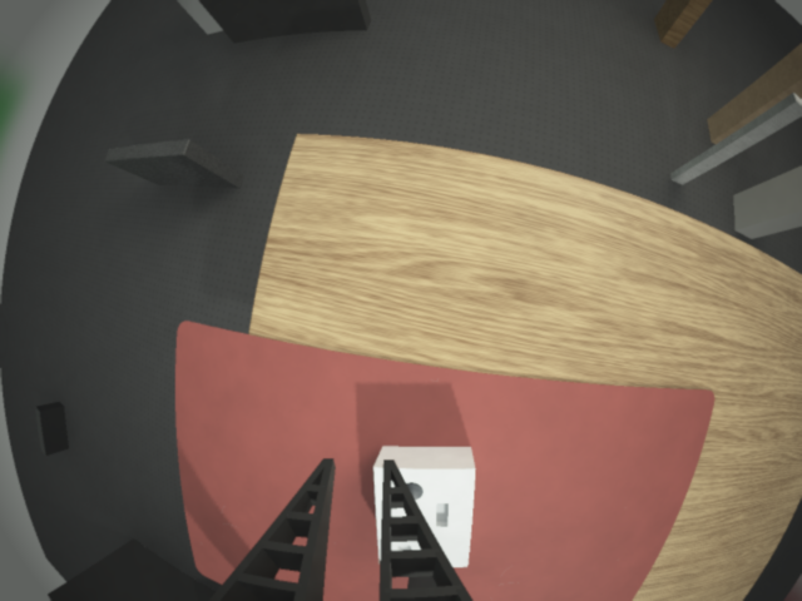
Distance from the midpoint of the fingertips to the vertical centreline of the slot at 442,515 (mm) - 115 mm
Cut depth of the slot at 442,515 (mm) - 8 mm
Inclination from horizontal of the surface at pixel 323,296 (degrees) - 0°
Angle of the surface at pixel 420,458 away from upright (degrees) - 0°
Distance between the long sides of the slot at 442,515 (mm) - 10 mm
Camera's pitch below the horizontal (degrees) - 83°
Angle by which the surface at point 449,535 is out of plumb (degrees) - 90°
